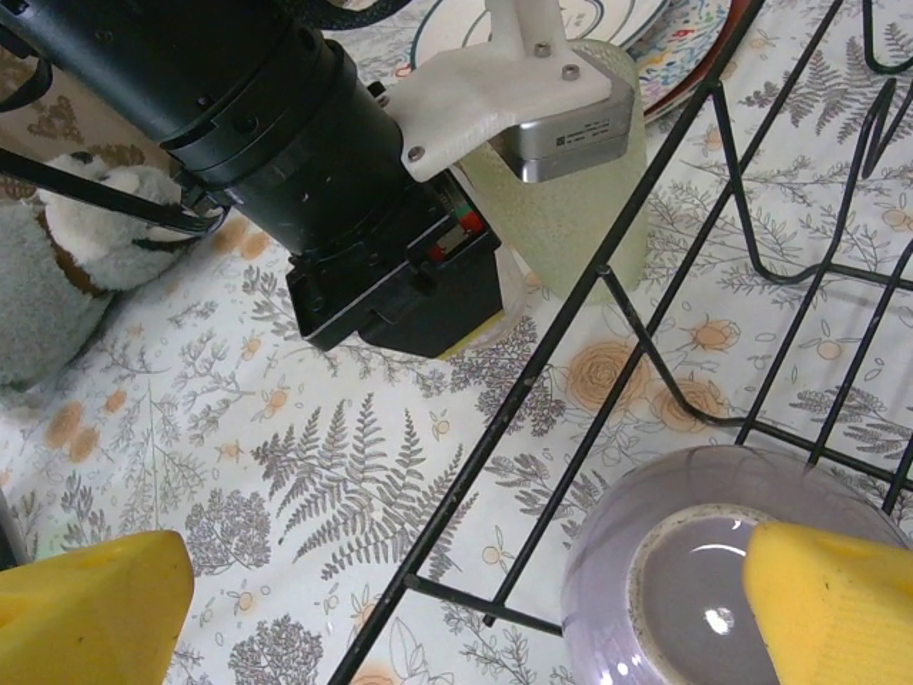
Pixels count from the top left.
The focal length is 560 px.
Question: Should the hand be moved left or right to match up with the upturned lilac bowl at (671, 572)? Answer in JSON.
Answer: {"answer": "right"}

Question: Should the hand be moved left or right to match up with the pale green tumbler at (571, 230)? Answer in JSON.
Answer: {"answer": "right"}

Question: how far ahead along the gripper direction is the upturned lilac bowl at (671, 572)
(Unit: centimeters) Answer in JSON.
Answer: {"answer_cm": 4.0}

Question: Gripper-frame vertical error to the upturned lilac bowl at (671, 572)? (Unit: centimeters) Answer in JSON. Positive means up.
Answer: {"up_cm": -4.9}

Question: Along the gripper's pointing direction, how far is the fingertip plane from the pale green tumbler at (571, 230)? (Unit: centimeters) Answer in JSON.
Answer: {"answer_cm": 17.0}

